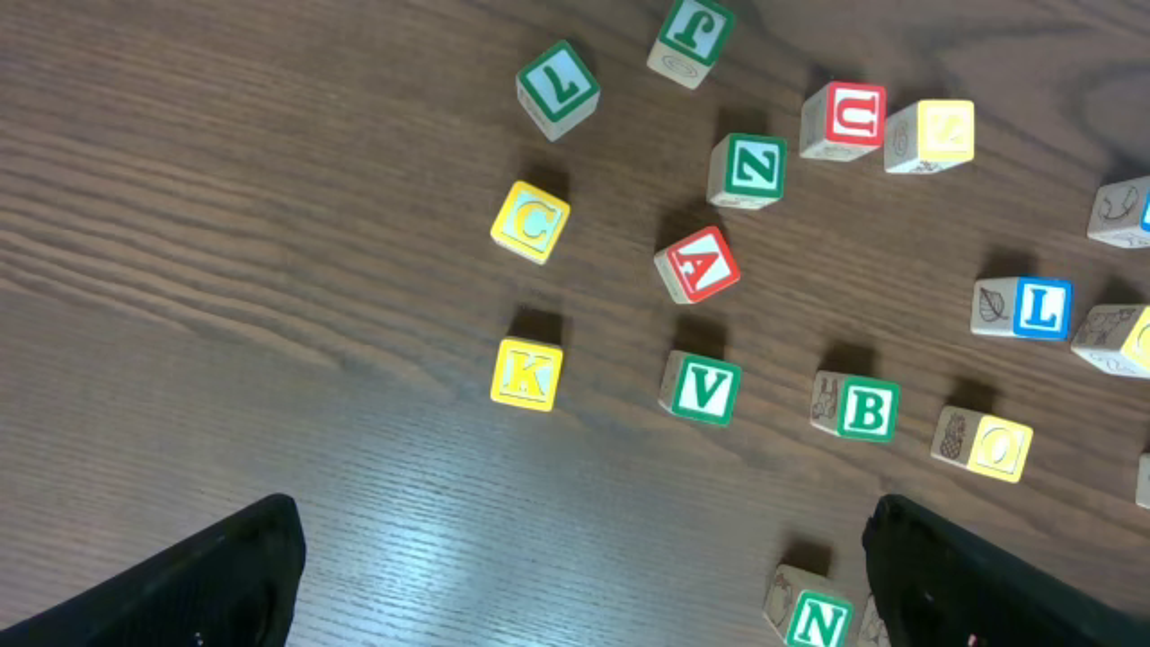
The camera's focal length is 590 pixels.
Which way in the image should the yellow block @ (1003, 437) be dragged so it ends up nearer the yellow cube @ (532, 214), left or right?
1: right
2: left

2

If you average the pixel positions of the yellow cube @ (532, 214) and the yellow block @ (1003, 437), is the result to the left or right of the yellow cube @ (532, 214)?
1: right
2: left

1

